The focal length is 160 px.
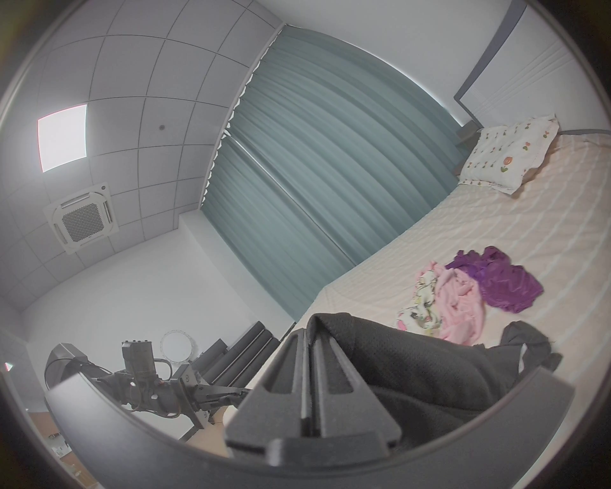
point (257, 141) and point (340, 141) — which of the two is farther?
point (257, 141)

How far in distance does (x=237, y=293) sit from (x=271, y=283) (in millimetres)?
593

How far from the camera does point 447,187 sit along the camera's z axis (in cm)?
112.1

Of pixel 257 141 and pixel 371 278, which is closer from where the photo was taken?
pixel 371 278

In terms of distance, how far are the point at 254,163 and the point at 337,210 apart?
4.099 ft

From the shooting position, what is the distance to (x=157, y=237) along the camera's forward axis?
7.885 feet

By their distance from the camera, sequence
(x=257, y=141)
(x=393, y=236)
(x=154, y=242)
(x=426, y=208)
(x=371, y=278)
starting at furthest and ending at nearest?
(x=154, y=242) > (x=257, y=141) > (x=393, y=236) > (x=426, y=208) > (x=371, y=278)

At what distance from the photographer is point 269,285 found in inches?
108.67

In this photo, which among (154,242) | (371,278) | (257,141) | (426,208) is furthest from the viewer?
(154,242)

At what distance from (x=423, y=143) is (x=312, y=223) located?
1.387m

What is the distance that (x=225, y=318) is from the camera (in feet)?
7.908

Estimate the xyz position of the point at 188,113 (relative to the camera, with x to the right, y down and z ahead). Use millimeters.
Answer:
(-1389, -1562, 1360)

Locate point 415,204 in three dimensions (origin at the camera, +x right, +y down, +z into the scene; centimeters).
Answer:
(101.2, -37.0, 131.8)

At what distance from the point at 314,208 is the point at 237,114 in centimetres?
169.2

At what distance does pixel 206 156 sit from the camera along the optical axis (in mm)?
2122

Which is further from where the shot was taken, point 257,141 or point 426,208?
point 257,141

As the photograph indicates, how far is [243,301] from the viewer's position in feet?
8.193

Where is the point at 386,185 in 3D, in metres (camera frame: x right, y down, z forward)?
(0.754, -0.551, 1.385)

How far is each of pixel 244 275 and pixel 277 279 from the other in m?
0.645

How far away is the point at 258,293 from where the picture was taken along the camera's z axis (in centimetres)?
273.0

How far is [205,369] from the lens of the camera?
1585mm

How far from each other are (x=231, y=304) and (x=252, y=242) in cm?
115.2

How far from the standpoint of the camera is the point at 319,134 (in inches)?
57.77
